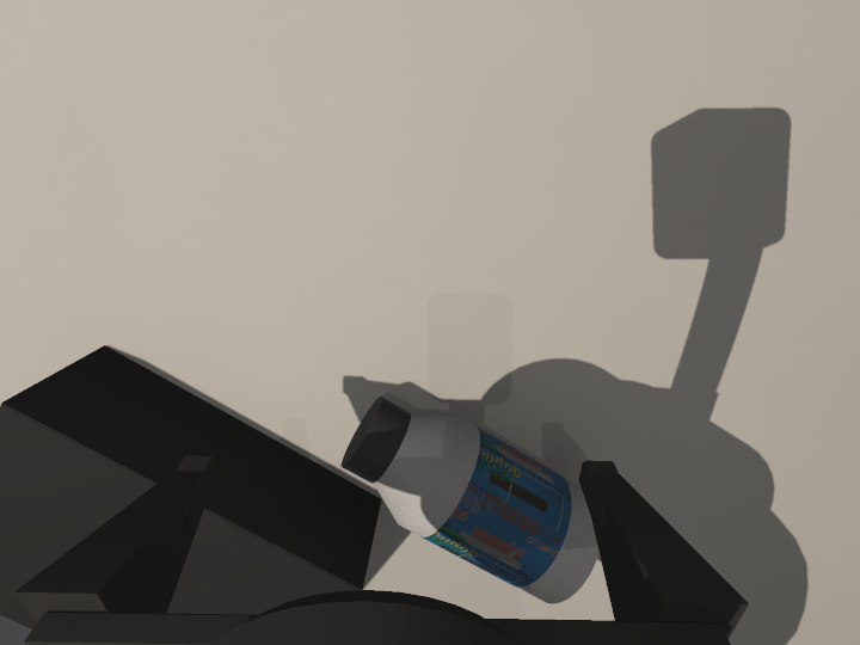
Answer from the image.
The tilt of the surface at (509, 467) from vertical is 18°.
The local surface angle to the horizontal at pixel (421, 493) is 30°.
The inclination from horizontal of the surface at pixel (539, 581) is 10°.
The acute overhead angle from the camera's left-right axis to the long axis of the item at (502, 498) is 32°.
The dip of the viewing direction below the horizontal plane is 70°.
